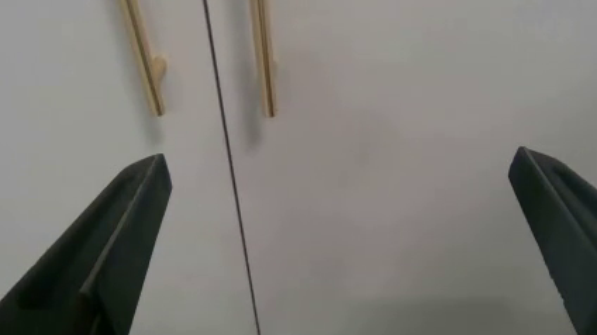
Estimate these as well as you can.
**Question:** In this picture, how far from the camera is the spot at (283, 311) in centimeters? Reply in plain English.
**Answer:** The depth of the spot at (283, 311) is 52.0 cm.

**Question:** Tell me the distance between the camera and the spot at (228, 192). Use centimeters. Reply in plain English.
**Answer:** The camera sees the spot at (228, 192) at a depth of 40.1 cm.

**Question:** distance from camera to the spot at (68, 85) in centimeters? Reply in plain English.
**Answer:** From the viewpoint of this photo, the spot at (68, 85) is 33.4 cm away.

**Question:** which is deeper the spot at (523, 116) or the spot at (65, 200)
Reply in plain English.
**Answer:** Of the spot at (523, 116) and the spot at (65, 200), the one farther from the camera is the spot at (65, 200).

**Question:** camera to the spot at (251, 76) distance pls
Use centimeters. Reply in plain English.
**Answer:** The distance between the lens and the spot at (251, 76) is 33.1 cm.

